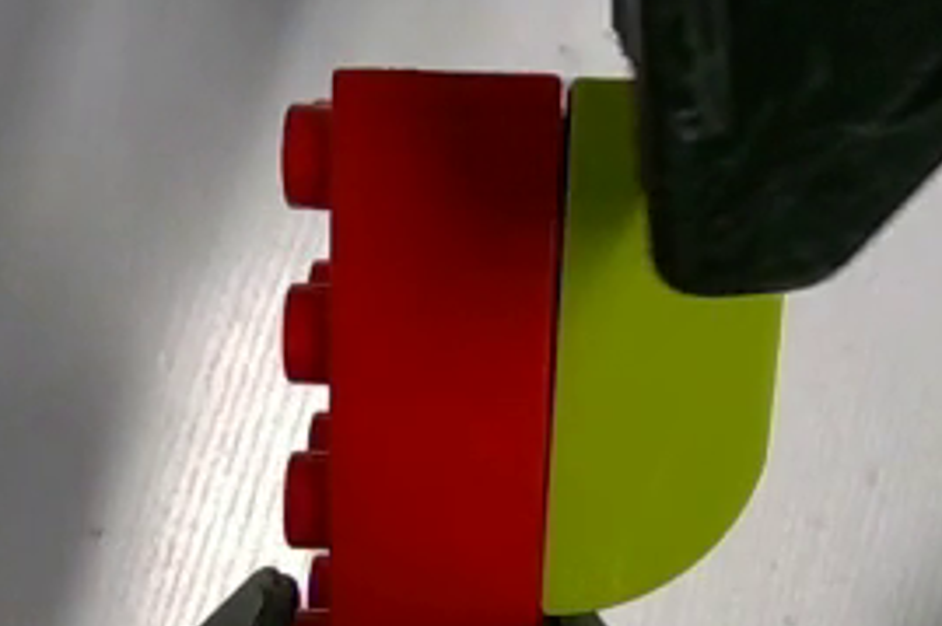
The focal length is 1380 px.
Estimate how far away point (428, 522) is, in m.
0.122
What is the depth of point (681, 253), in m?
0.091
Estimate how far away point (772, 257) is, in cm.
9.1
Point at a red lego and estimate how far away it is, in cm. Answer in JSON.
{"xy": [439, 169], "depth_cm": 11.6}
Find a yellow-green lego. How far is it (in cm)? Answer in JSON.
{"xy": [663, 389], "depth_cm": 11.9}
